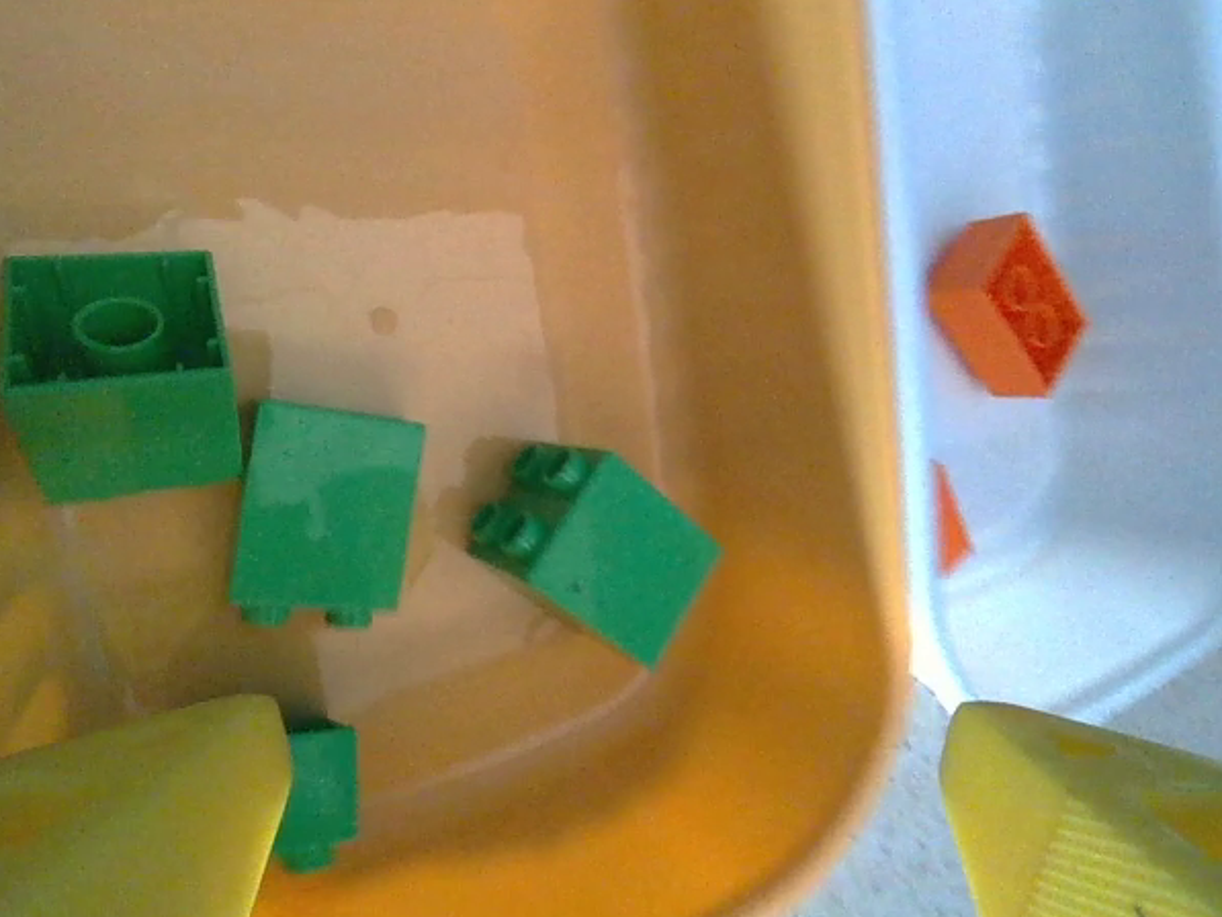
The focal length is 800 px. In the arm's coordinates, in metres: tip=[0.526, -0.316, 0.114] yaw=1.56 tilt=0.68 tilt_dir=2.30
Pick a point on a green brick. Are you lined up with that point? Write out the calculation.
Green brick: at (586, 531)
Going straight down, the gripper lands at: (398, 592)
Error right in the picture ≈ 0.030 m
Error up in the picture ≈ 0.015 m
Picture right, in the arm's axes = (cos(yaw), sin(yaw)) = (cos(1.56), sin(1.56)) = (0.011, 1.000)
Picture up, in the arm's axes = (-sin(yaw), cos(yaw)) = (-1.000, 0.011)
Move = error right × picture right + error up × picture up = 0.030 × (0.011, 1.000) + 0.015 × (-1.000, 0.011) = (-0.015, 0.030) m
Goal = tip + move = (0.526, -0.316) + (-0.015, 0.030) = (0.511, -0.286) m
Distance to move = √((-0.015)² + 0.030²) = 0.034 m
Lined up (within 0.02 m)? 0.034 ≥ 0.02, so no
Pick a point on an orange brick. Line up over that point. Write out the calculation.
Orange brick: at (1004, 306)
Going straight down, the gripper lands at: (398, 592)
Error right in the picture ≈ 0.168 m
Error up in the picture ≈ 0.071 m
Picture right, in the arm's axes = (cos(yaw), sin(yaw)) = (cos(1.56), sin(1.56)) = (0.011, 1.000)
Picture up, in the arm's axes = (-sin(yaw), cos(yaw)) = (-1.000, 0.011)
Move = error right × picture right + error up × picture up = 0.168 × (0.011, 1.000) + 0.071 × (-1.000, 0.011) = (-0.069, 0.169) m
Goal = tip + move = (0.526, -0.316) + (-0.069, 0.169) = (0.457, -0.147) m
Distance to move = √((-0.069)² + 0.169²) = 0.183 m
Already lined up (within 0.02 m)? 0.183 ≥ 0.02, so no
